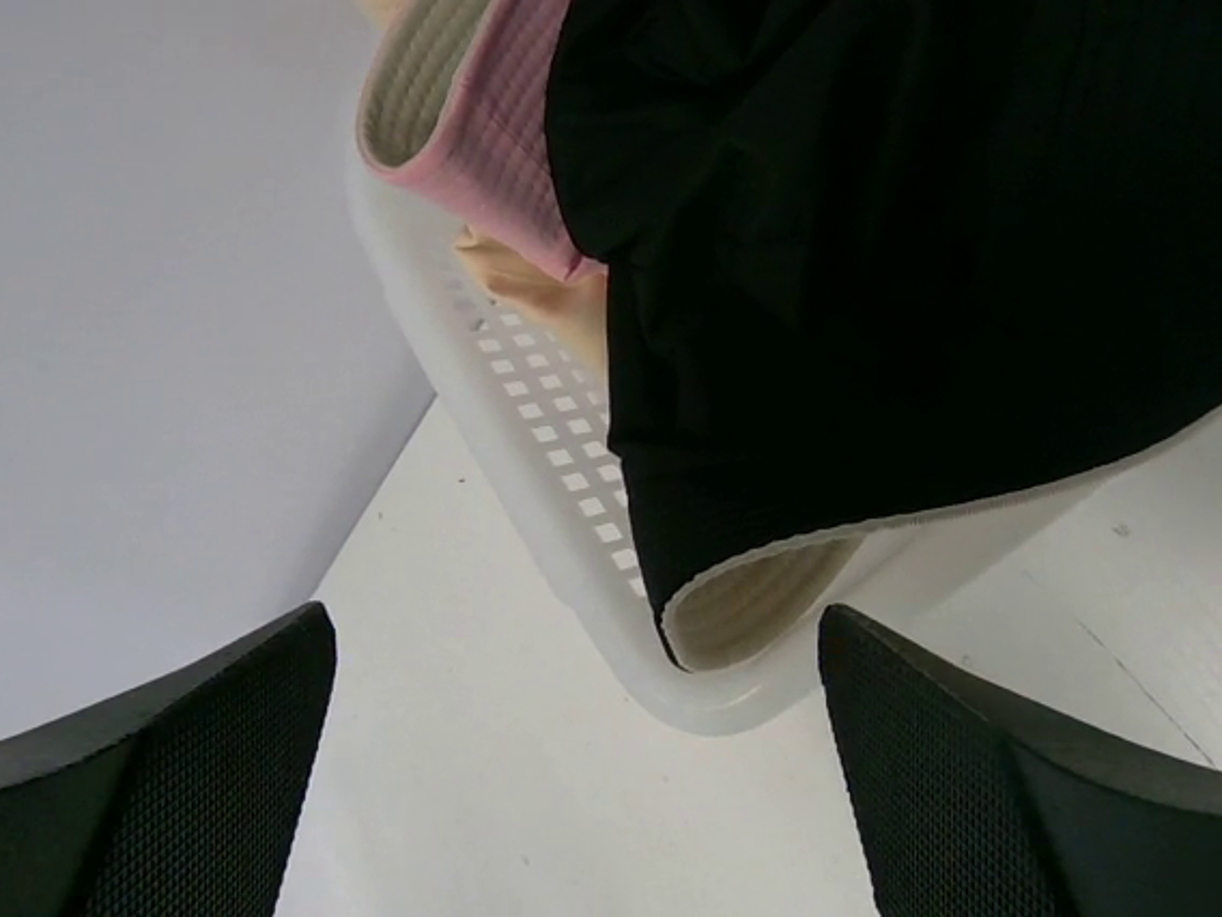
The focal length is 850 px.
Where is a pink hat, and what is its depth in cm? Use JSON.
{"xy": [450, 117], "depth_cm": 22.6}
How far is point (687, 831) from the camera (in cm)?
39.1
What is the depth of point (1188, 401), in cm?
18.2
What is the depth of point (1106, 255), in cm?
19.2
